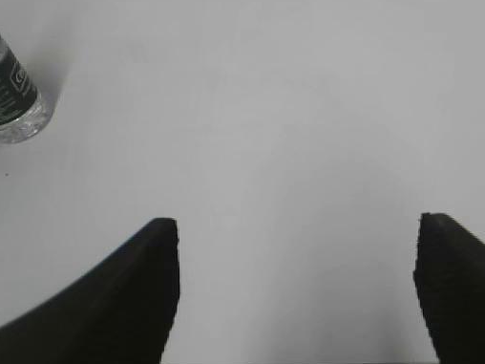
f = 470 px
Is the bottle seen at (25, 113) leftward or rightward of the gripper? left
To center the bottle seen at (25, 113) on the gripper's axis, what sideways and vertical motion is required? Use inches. left: 8.8 inches, down: 2.4 inches
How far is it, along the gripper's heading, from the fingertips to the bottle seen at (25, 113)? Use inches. 11.0 inches
